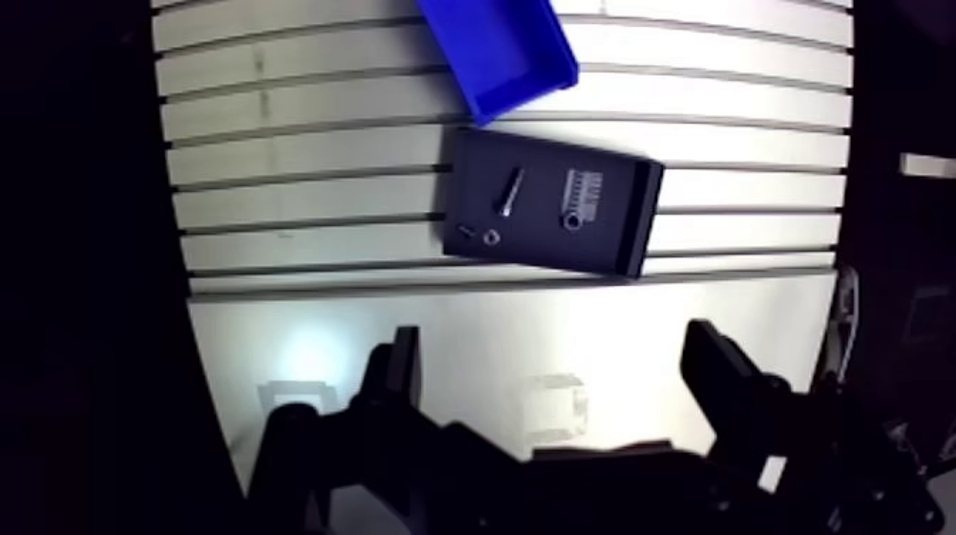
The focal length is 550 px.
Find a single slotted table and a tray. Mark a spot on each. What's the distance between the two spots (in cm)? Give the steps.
Single slotted table: pixel (285, 141), depth ≈ 52.6 cm
Tray: pixel (636, 214), depth ≈ 53.7 cm
Offset in the image plane ≈ 36.6 cm
Depth offset = 53.7 - 52.6 = 1.1 cm
Total distance = sqrt(offset in the image plane^2 + depth offset^2) = sqrt(36.6^2 + 1.1^2) = 36.6 cm
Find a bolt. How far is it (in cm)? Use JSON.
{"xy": [508, 189], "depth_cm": 53.8}
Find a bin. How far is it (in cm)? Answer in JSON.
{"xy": [500, 51], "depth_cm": 49.8}
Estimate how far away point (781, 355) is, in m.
0.611
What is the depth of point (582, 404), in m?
0.628
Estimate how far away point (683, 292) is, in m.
0.580
